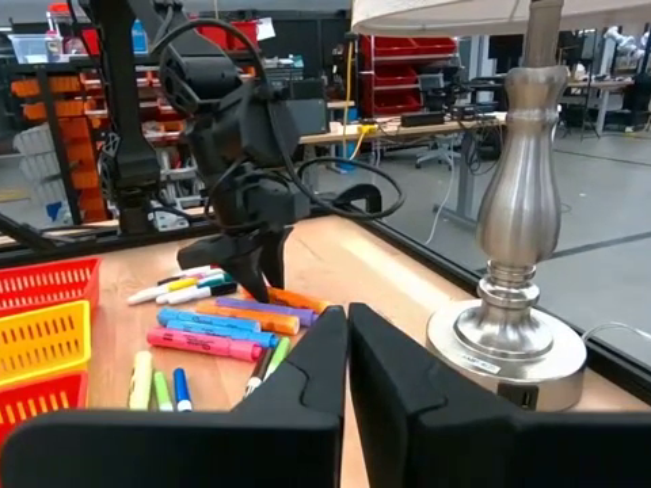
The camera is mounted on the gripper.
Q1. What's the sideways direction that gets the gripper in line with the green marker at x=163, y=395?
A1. left

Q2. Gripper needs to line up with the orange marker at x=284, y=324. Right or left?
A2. left

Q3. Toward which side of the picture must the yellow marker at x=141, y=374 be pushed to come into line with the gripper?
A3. right

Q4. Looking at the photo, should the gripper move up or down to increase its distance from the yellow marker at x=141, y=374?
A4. up

